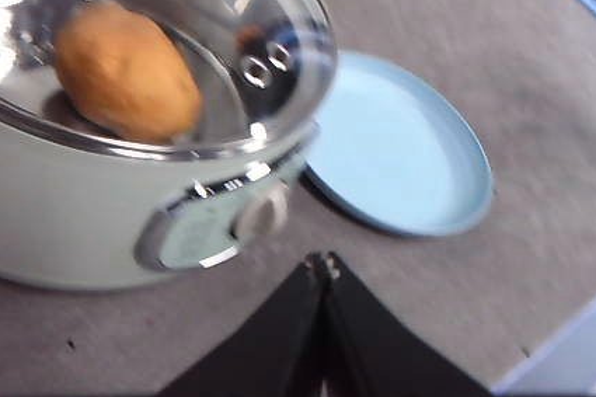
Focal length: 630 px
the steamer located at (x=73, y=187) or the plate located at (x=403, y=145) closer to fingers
The steamer

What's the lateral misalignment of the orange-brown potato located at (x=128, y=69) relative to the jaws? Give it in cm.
Left by 10.5 cm

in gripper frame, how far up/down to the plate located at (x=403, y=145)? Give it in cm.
Down by 12.7 cm

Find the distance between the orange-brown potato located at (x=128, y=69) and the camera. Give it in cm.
34.6 cm

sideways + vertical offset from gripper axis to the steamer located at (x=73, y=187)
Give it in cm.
Left by 10.4 cm, then down by 3.9 cm

